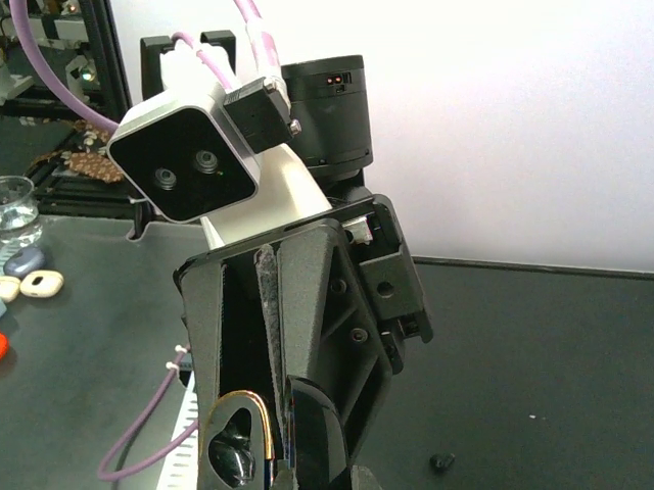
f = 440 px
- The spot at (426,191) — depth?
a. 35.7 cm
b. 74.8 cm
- b
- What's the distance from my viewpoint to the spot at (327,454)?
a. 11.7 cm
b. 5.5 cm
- a
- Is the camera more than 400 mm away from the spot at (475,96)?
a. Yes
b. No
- a
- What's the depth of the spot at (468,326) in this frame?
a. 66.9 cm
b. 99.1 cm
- a
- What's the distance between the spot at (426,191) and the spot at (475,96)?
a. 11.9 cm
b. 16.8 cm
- b
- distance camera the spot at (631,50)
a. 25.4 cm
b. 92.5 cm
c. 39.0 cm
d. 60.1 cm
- d
